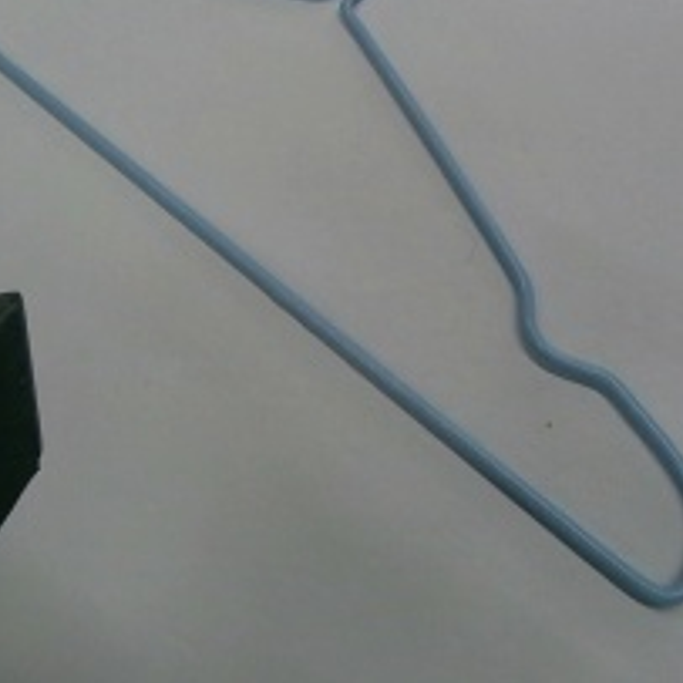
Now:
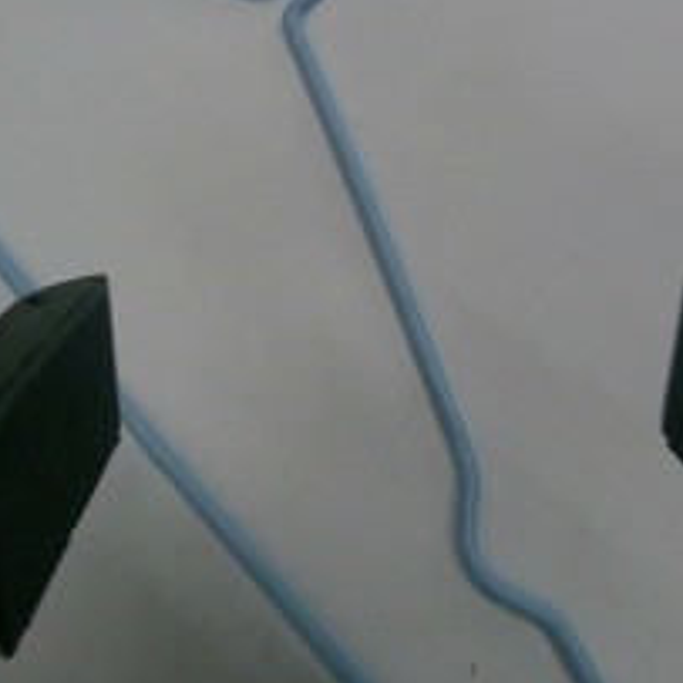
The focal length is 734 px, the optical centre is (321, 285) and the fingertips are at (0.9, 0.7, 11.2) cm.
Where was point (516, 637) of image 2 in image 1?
[581, 399]
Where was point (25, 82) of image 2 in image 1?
[151, 68]
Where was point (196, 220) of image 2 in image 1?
[292, 145]
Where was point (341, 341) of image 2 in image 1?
[412, 212]
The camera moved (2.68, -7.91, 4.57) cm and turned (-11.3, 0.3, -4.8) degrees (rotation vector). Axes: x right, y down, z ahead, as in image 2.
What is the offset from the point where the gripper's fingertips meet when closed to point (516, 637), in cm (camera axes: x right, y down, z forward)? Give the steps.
Match in image 1: (581, 399)
Lens distortion: small
With the camera's turn undone = (581, 399) rotated by (11.3, -0.3, 4.8) degrees = (569, 274)
Parallax in y = 274 - 637 = -363 px
Pixels from centre = 274 - 285 = -11 px
Depth = (focal length × move down - pixels from centre × move ahead) / parallax = (734 × (-7.91) - (-11) × 4.57) / (-363) = (-5805.94 - (-50.27)) / (-363) = -5755.67 / (-363) = 15.9 cm
Right of the camera = (x - centre x) × depth / focal length = (516 - 321) × 15.9 / 734 = 4.2 cm
Down from the camera = (y - centre y) × depth / focal length = (637 - 285) × 15.9 / 734 = 7.6 cm
From the fingertips = (right, down, depth) - fingertips = (4.2, 7.6, 15.9) - (0.9, 0.7, 11.2) = (3.3, 6.9, 4.7) cm
Between the fingers? no
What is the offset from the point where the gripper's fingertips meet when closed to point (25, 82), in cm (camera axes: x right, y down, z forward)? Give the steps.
Match in image 1: (151, 68)
Lens distortion: small
With the camera's turn undone = (151, 68) rotated by (11.3, -0.3, 4.8) degrees = (159, -117)
Parallax in y = -117 - 82 = -199 px
Pixels from centre = -117 - 285 = -402 px
Depth = (focal length × move down - pixels from centre × move ahead) / parallax = (734 × (-7.91) - (-402) × 4.57) / (-199) = (-5805.94 - (-1837.14)) / (-199) = -3968.8 / (-199) = 19.9 cm
Right of the camera = (x - centre x) × depth / focal length = (25 - 321) × 19.9 / 734 = -8.0 cm
Down from the camera = (y - centre y) × depth / focal length = (82 - 285) × 19.9 / 734 = -5.5 cm
From the fingertips = (right, down, depth) - fingertips = (-8.0, -5.5, 19.9) - (0.9, 0.7, 11.2) = (-8.9, -6.2, 8.7) cm
Between the fingers? no
